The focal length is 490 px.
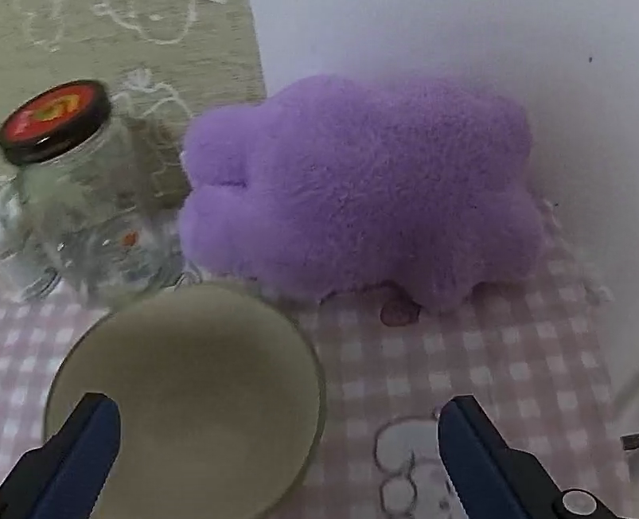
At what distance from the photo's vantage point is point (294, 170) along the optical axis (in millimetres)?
271

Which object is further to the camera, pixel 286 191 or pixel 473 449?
pixel 286 191

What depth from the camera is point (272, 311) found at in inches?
8.69

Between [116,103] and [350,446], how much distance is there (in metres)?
0.28

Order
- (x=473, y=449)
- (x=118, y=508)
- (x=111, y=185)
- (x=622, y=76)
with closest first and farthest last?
(x=473, y=449), (x=118, y=508), (x=111, y=185), (x=622, y=76)

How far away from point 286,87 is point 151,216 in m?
0.12

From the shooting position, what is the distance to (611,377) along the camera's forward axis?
59.1 cm

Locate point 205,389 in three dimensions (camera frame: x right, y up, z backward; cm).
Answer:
(-5.5, -6.4, -23.1)

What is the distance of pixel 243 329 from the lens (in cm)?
22.5

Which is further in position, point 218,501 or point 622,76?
point 622,76

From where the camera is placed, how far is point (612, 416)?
0.23 m

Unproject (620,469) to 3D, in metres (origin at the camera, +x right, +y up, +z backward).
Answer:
(0.167, -0.111, -0.213)

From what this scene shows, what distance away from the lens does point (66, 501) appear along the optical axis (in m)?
0.08

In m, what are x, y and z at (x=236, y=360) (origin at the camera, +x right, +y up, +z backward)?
(-0.039, -0.048, -0.226)

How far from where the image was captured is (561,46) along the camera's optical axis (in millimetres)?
280

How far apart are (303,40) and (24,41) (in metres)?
0.20

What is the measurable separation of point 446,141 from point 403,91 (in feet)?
0.15

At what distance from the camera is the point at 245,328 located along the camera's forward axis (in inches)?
8.81

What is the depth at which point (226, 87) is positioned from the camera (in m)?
0.32

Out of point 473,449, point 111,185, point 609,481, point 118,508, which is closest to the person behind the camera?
point 473,449

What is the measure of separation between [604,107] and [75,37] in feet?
1.25

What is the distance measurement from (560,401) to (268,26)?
0.28 meters

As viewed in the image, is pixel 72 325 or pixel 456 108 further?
pixel 72 325
